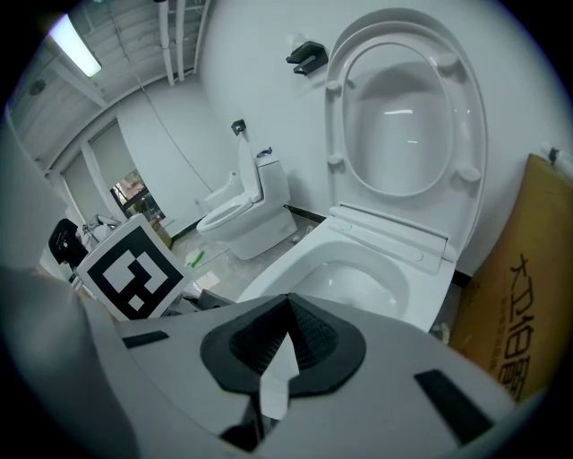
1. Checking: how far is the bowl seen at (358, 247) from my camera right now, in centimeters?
33.5 centimeters.
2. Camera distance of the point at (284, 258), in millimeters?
It's about 367 millimeters away.
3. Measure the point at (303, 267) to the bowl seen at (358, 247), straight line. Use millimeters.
The distance is about 160 millimeters.
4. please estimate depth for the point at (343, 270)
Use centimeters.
That's 41.7 centimeters.
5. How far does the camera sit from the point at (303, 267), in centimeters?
Close to 36.4 centimeters.
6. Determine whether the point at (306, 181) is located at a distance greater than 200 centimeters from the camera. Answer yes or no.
No
